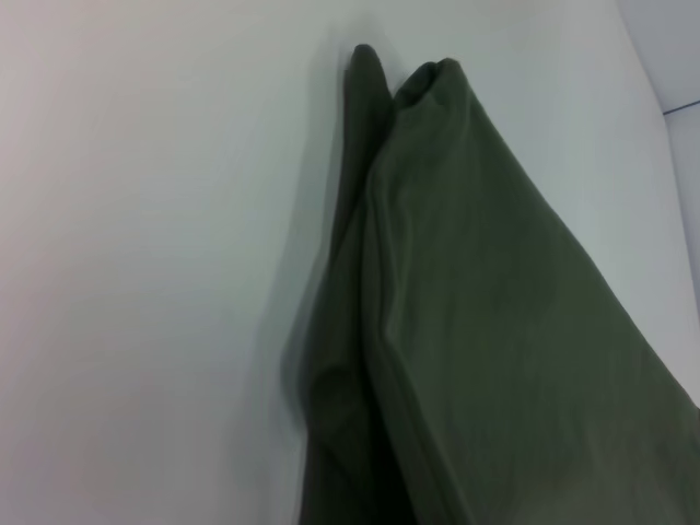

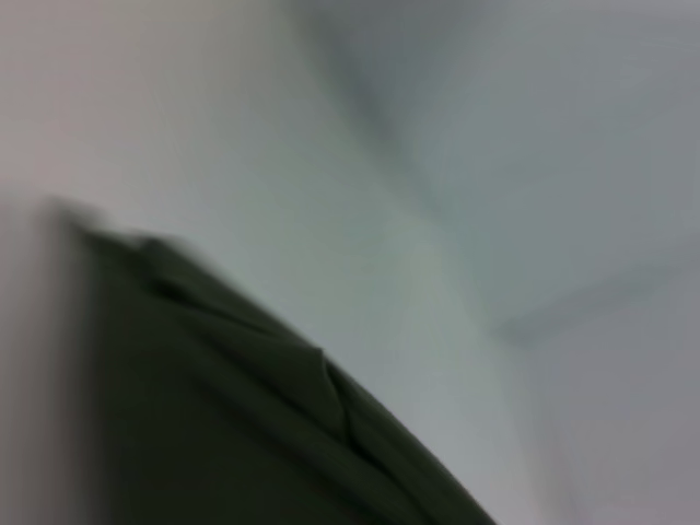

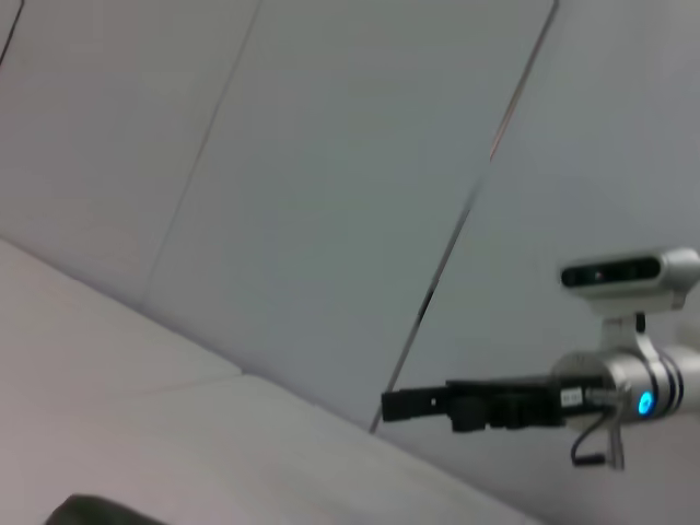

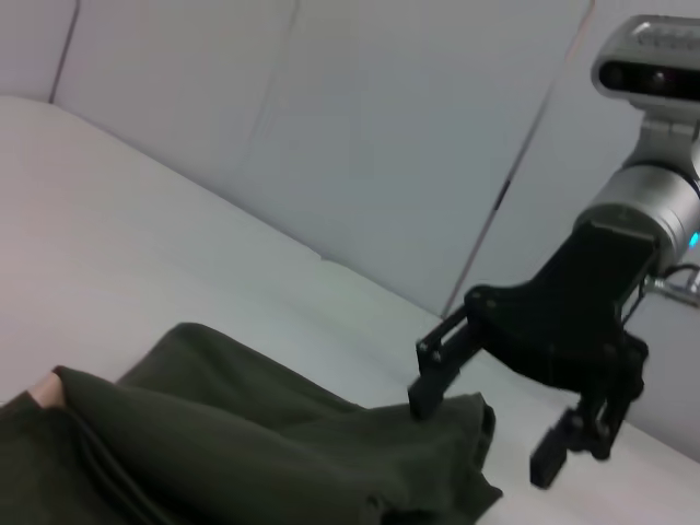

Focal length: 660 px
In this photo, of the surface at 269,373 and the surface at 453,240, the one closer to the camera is the surface at 269,373.
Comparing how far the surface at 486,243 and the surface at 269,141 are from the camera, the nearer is the surface at 486,243.
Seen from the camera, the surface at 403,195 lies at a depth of 0.897 m.
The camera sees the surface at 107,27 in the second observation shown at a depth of 0.400 m.
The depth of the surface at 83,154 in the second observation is 0.329 m.
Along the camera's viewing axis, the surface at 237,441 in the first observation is 0.175 m out.
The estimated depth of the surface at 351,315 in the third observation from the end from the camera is 0.515 m.
